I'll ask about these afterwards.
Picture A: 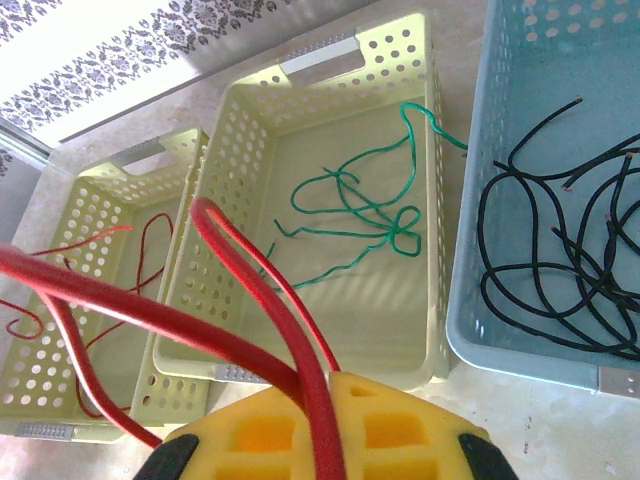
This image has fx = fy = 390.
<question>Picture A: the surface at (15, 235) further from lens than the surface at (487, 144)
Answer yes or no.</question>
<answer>yes</answer>
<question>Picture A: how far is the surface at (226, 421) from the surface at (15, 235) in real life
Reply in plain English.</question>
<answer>The surface at (226, 421) lies at a distance from the surface at (15, 235) of about 81.6 cm.</answer>
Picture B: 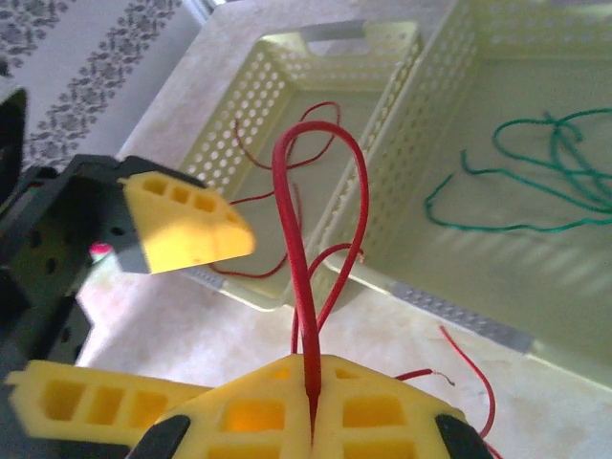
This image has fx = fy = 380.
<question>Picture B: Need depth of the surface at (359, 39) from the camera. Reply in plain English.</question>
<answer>The surface at (359, 39) has a depth from the camera of 41.6 cm.</answer>
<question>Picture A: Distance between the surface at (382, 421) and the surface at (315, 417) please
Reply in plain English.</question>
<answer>The distance separating the surface at (382, 421) and the surface at (315, 417) is roughly 1.6 cm.</answer>
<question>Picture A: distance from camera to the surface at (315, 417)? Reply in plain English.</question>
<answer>The z-distance from the camera to the surface at (315, 417) is 6.1 cm.</answer>
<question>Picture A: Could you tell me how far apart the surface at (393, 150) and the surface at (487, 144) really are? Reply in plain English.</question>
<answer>The actual distance between the surface at (393, 150) and the surface at (487, 144) is close to 12.0 cm.</answer>
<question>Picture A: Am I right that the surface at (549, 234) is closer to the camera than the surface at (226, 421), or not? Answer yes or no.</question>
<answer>no</answer>
